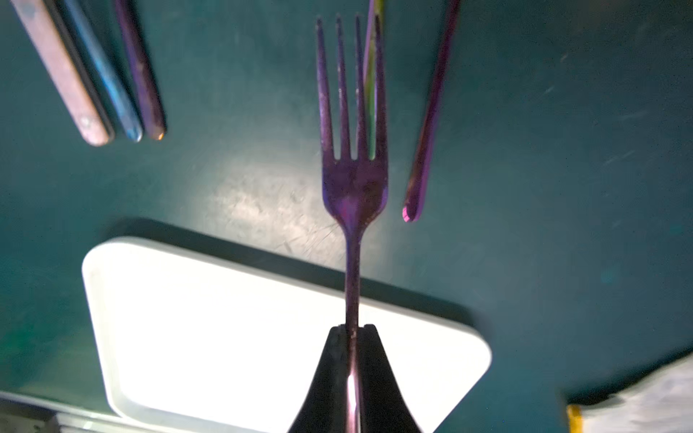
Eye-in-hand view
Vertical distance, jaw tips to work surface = 3.1 inches.
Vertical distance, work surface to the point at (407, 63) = 0.0 inches.
